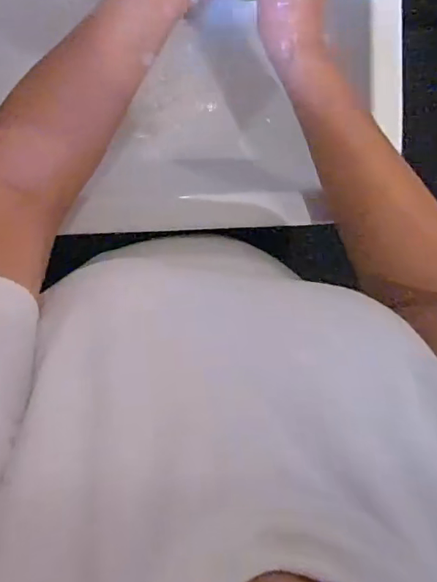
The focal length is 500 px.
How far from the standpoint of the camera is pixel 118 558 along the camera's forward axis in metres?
0.19

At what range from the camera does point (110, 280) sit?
0.28 metres

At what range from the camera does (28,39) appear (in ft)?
1.41

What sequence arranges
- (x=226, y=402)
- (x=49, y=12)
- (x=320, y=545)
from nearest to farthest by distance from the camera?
(x=320, y=545)
(x=226, y=402)
(x=49, y=12)

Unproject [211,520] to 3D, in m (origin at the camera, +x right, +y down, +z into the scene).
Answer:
(-0.005, 0.073, 0.207)

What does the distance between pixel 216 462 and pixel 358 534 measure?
5.4cm

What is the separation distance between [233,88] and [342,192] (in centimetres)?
17.7

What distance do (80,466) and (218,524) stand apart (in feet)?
0.17

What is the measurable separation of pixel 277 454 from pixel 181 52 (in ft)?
1.22

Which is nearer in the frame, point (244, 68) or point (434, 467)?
point (434, 467)

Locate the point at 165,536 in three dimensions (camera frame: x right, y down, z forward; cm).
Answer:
(-2.0, 7.5, 19.7)

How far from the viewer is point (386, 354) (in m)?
0.29

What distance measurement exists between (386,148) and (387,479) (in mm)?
213

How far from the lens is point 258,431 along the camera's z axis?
23.3cm

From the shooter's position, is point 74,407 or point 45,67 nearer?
point 74,407

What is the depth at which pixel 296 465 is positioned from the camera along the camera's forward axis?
0.23m

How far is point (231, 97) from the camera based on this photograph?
473mm

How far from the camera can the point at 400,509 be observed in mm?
227

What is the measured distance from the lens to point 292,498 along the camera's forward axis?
8.71 inches

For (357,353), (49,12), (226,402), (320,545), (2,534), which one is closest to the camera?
(2,534)

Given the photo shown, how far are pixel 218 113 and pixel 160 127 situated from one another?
6.0 centimetres

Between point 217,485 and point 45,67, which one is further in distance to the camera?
point 45,67

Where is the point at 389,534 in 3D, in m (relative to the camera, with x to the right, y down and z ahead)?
(0.058, 0.079, 0.220)
